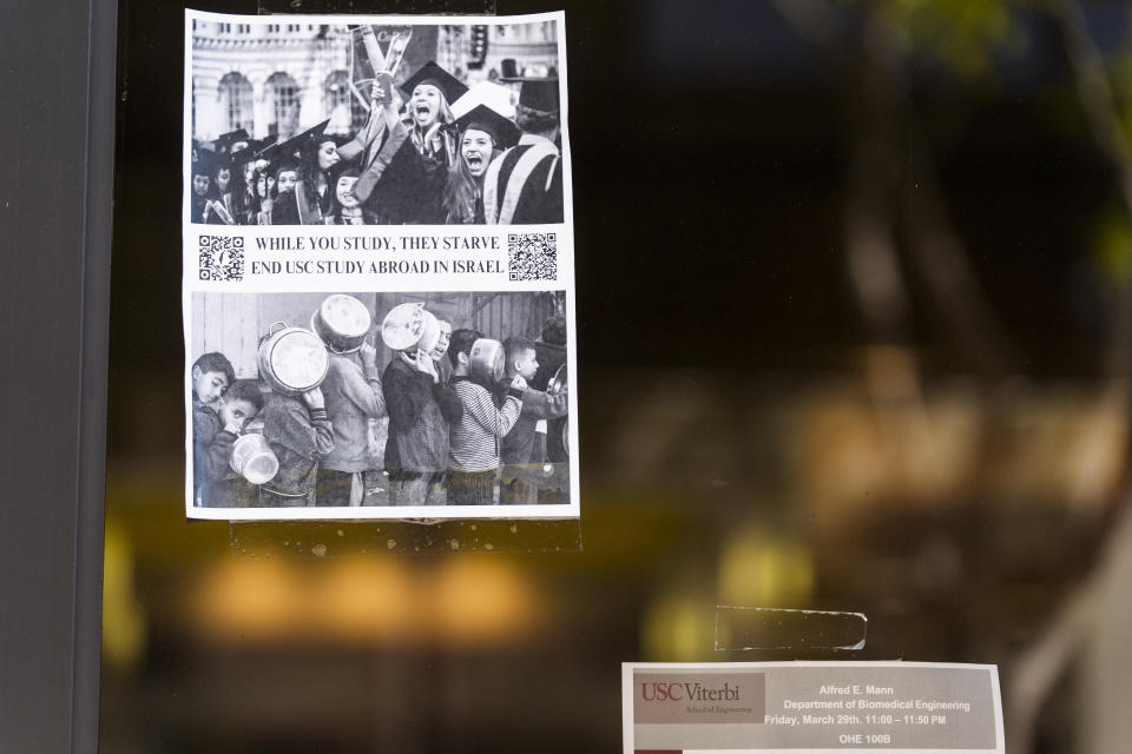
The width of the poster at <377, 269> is 8 inches.
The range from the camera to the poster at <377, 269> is 38 inches.
